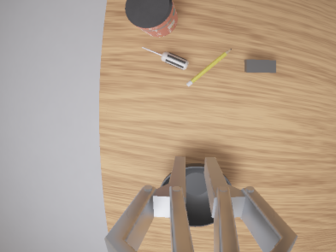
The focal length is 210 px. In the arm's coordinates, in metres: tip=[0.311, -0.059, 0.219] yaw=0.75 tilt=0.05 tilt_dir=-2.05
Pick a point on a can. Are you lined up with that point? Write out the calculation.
Can: at (151, 10)
Going straight down, the gripper lands at: (194, 102)
Error right in the image ≈ -0.069 m
Error up in the image ≈ 0.158 m
Image right, in the arm's axes = (cos(yaw), sin(yaw)) = (cos(0.75), sin(0.75)) = (0.732, 0.682)
Image up, in the arm's axes = (-sin(yaw), cos(yaw)) = (-0.682, 0.732)
Move = error right × image right + error up × image up = -0.069 × (0.732, 0.682) + 0.158 × (-0.682, 0.732) = (-0.158, 0.069) m
Target = tip + move = (0.311, -0.059) + (-0.158, 0.069) = (0.153, 0.010) m
Distance to move = √((-0.158)² + 0.069²) = 0.172 m
Lined up (within 0.02 m)? 0.172 ≥ 0.02, so no
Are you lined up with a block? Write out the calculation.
Block: at (260, 66)
Going straight down, the gripper lands at: (194, 102)
Error right in the image ≈ 0.125 m
Error up in the image ≈ 0.082 m
Image right, in the arm's axes = (cos(yaw), sin(yaw)) = (cos(0.75), sin(0.75)) = (0.732, 0.682)
Image up, in the arm's axes = (-sin(yaw), cos(yaw)) = (-0.682, 0.732)
Move = error right × image right + error up × image up = 0.125 × (0.732, 0.682) + 0.082 × (-0.682, 0.732) = (0.036, 0.145) m
Target = tip + move = (0.311, -0.059) + (0.036, 0.145) = (0.347, 0.086) m
Distance to move = √(0.036² + 0.145²) = 0.149 m
Lined up (within 0.02 m)? 0.149 ≥ 0.02, so no
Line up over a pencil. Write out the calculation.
Pencil: at (208, 68)
Going straight down, the gripper lands at: (194, 102)
Error right in the image ≈ 0.024 m
Error up in the image ≈ 0.071 m
Image right, in the arm's axes = (cos(yaw), sin(yaw)) = (cos(0.75), sin(0.75)) = (0.732, 0.682)
Image up, in the arm's axes = (-sin(yaw), cos(yaw)) = (-0.682, 0.732)
Move = error right × image right + error up × image up = 0.024 × (0.732, 0.682) + 0.071 × (-0.682, 0.732) = (-0.031, 0.068) m
Target = tip + move = (0.311, -0.059) + (-0.031, 0.068) = (0.280, 0.009) m
Distance to move = √((-0.031)² + 0.068²) = 0.075 m
Lined up to begin with (within 0.02 m)? 0.075 ≥ 0.02, so no
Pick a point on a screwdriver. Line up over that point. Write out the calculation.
Screwdriver: at (172, 59)
Going straight down, the gripper lands at: (194, 102)
Error right in the image ≈ -0.046 m
Error up in the image ≈ 0.086 m
Image right, in the arm's axes = (cos(yaw), sin(yaw)) = (cos(0.75), sin(0.75)) = (0.732, 0.682)
Image up, in the arm's axes = (-sin(yaw), cos(yaw)) = (-0.682, 0.732)
Move = error right × image right + error up × image up = -0.046 × (0.732, 0.682) + 0.086 × (-0.682, 0.732) = (-0.092, 0.032) m
Target = tip + move = (0.311, -0.059) + (-0.092, 0.032) = (0.219, -0.027) m
Distance to move = √((-0.092)² + 0.032²) = 0.097 m
Lined up to begin with (within 0.02 m)? 0.097 ≥ 0.02, so no
